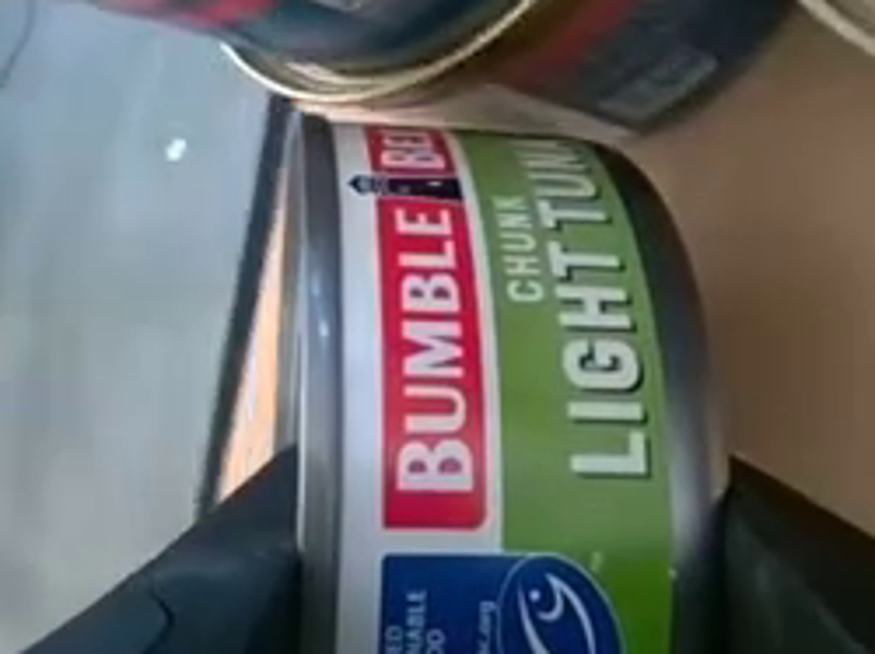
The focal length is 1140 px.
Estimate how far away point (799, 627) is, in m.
0.08
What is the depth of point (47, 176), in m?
2.22
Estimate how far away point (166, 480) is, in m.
1.83
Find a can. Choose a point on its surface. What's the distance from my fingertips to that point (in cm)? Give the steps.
Where the fingertips would meet: at (503, 502), depth: about 11.0 cm
Can: at (509, 445), depth: about 8.6 cm
Ahead = object depth - fingertip depth = 8.6 - 11.0 = -2.4 cm
Right of the fingertips: about -0.2 cm
Down from the fingertips: about -0.8 cm
Straight-line distance = sqrt(ahead^2 + right^2 + down^2) = sqrt((-2.4)^2 + (-0.2)^2 + (-0.8)^2) = 2.5 cm
